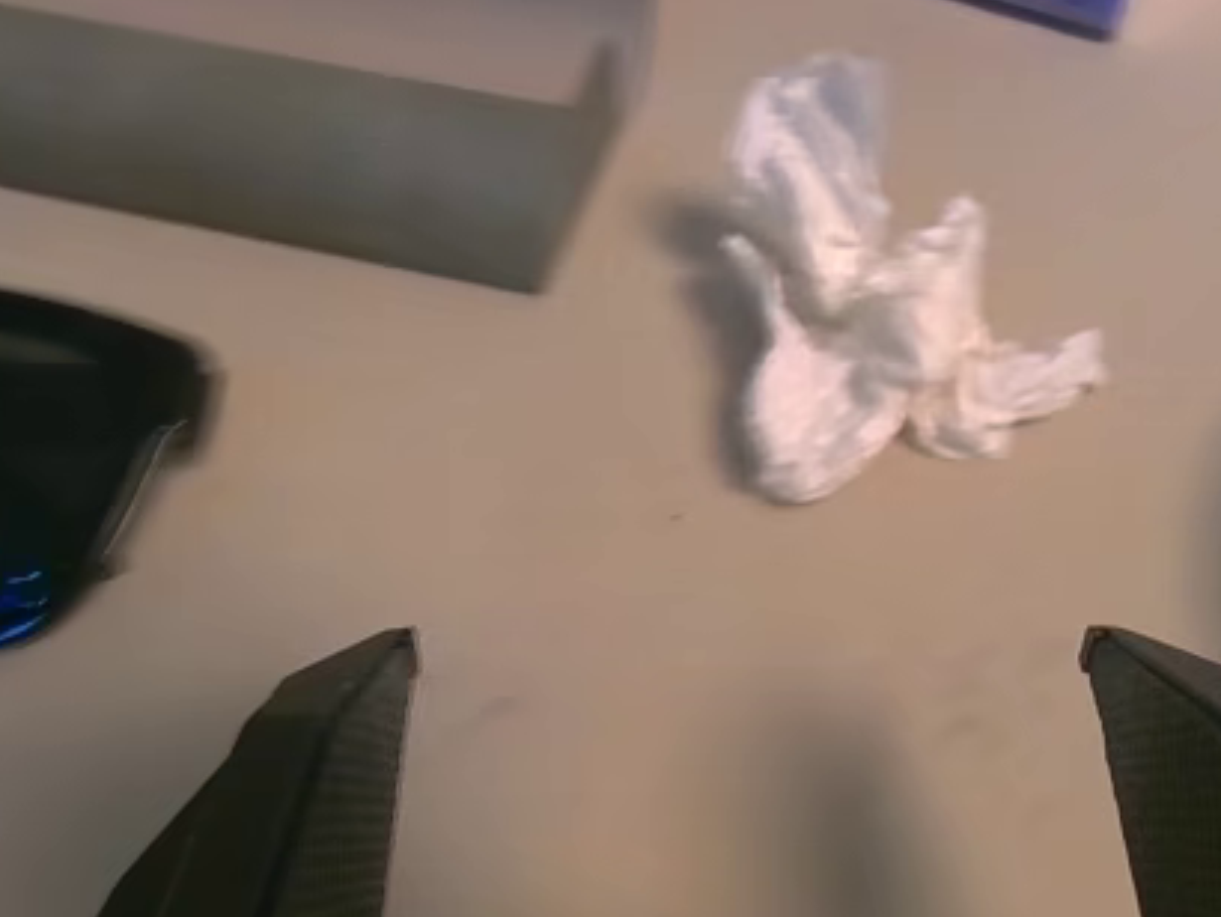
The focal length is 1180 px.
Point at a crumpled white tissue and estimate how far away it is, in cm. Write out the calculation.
Position in the image: (877, 334)
Edges: (841, 58), (939, 457)
Size in the image = sqrt((939 - 841)^2 + (457 - 58)^2) = 411 px
Physical size ≈ 7.3 cm
Depth = focal length * physical size / size in the image = 1180 * 7.3 / 411 = 21.0 cm
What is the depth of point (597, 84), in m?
0.27
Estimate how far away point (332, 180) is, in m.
0.22
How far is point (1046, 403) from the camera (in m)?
0.21
